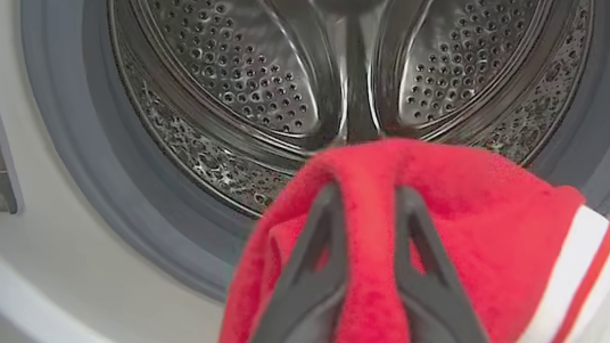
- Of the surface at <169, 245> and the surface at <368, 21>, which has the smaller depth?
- the surface at <169, 245>
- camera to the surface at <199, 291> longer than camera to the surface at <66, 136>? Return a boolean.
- true
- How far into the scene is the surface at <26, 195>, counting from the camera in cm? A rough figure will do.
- 31 cm
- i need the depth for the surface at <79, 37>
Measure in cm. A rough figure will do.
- 27 cm
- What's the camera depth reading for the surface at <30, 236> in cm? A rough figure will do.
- 33 cm
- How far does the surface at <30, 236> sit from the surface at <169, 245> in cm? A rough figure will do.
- 7 cm
